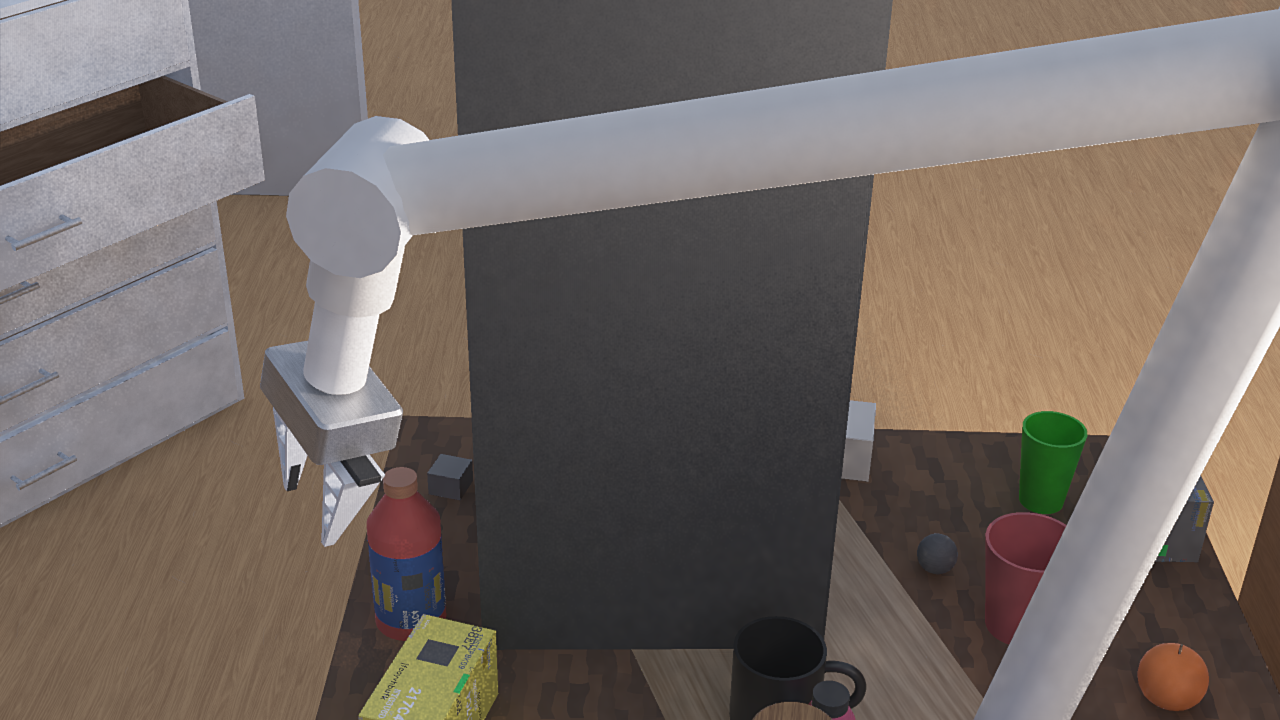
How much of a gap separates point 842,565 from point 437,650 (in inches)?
17.21

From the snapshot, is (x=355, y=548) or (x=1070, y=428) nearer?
(x=1070, y=428)

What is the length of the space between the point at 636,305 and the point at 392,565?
1.154 feet

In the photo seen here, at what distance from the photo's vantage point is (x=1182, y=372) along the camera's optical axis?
837mm

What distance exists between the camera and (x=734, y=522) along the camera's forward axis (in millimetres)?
1366

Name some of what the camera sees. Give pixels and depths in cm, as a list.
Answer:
- mug [781,658]: 138.9 cm
- block [859,441]: 164.4 cm

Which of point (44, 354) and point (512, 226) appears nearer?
point (512, 226)

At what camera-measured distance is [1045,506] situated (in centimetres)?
162.1

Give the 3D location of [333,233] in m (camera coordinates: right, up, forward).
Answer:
(-0.178, 0.073, 0.905)

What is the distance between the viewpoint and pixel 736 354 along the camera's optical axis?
50.14 inches

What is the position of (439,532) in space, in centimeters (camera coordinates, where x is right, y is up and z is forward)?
(-18.2, -15.6, 141.5)

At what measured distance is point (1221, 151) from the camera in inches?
153.99

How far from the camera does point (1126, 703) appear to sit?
139.5 centimetres

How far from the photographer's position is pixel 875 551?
5.150 ft

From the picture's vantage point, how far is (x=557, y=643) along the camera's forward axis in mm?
1437

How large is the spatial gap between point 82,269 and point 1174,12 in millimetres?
3525

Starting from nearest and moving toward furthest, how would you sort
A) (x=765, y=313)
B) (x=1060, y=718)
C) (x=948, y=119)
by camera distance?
(x=948, y=119)
(x=1060, y=718)
(x=765, y=313)

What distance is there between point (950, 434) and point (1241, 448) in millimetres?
1302
